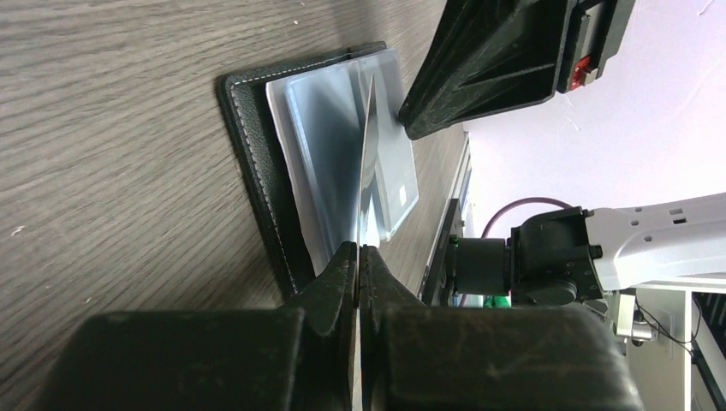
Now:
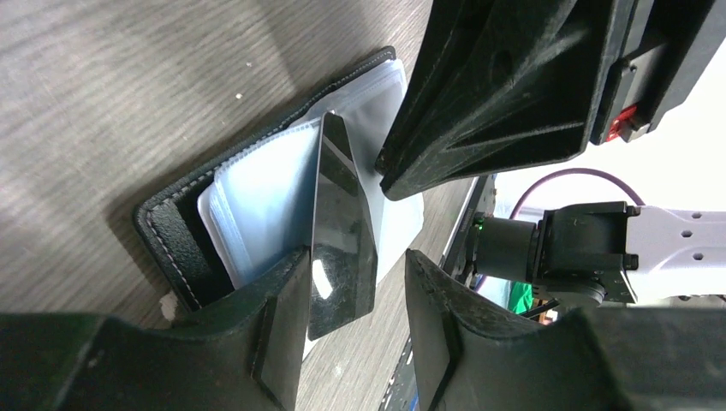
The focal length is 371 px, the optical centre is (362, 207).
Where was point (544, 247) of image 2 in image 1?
[516, 256]
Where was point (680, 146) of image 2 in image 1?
[608, 190]
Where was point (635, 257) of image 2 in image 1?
[598, 247]
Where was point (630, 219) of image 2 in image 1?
[587, 219]
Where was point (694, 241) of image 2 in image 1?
[642, 228]
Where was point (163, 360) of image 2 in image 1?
on the gripper
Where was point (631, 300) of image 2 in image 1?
[599, 295]
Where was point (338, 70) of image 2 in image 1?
[354, 47]
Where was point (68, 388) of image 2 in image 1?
on the gripper
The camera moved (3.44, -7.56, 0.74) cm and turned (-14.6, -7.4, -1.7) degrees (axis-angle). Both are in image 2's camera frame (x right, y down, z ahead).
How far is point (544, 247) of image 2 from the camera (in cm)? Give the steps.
Same point in image 1: (516, 256)
Lens distortion: small
Corrected for the turn = (516, 256) rotated by (14.6, 7.4, 1.7) degrees = (575, 167)
Parallax in y = 167 - 247 = -80 px
Pixels from centre = 167 - 207 = -40 px
Depth = (focal length · move down - pixels from centre · move ahead) / parallax = (371 · (-7.56) - (-40) · 0.74) / (-80) = (-2804.76 - (-29.6)) / (-80) = -2775.16 / (-80) = 34.7 cm
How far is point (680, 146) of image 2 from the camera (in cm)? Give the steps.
Same point in image 1: (608, 190)
Lens distortion: small
Corrected for the turn = (608, 190) rotated by (14.6, 7.4, 1.7) degrees = (700, 94)
Parallax in y = 94 - 146 = -52 px
Pixels from centre = 94 - 207 = -113 px
Depth = (focal length · move down - pixels from centre · move ahead) / parallax = (371 · (-7.56) - (-113) · 0.74) / (-52) = (-2804.76 - (-83.62)) / (-52) = -2721.14 / (-52) = 52.3 cm
